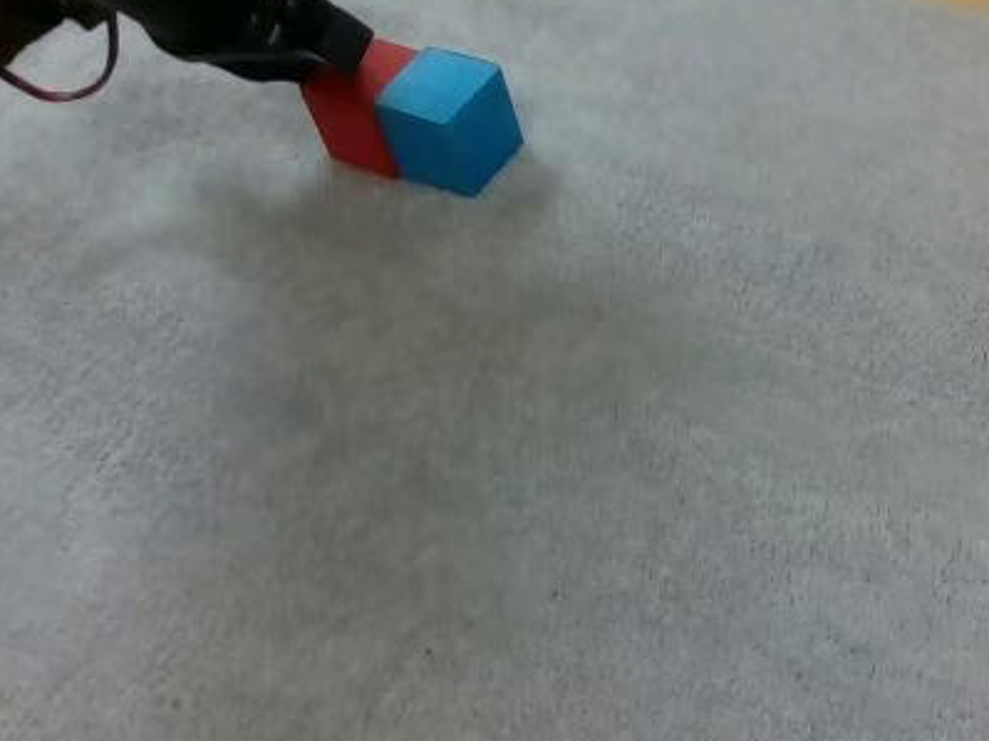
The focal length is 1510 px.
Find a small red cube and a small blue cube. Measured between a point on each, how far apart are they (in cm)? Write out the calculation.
Small red cube: pixel (340, 105), depth ≈ 62.4 cm
Small blue cube: pixel (447, 117), depth ≈ 60.1 cm
Gap in the image plane ≈ 4.9 cm
Depth gap = 62.4 - 60.1 = 2.3 cm
Total distance = √(gap in the image plane² + depth gap²) = √(4.9² + 2.3²) = 5.4 cm
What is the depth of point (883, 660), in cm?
46.8
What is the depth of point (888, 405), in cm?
52.9
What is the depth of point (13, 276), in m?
0.649
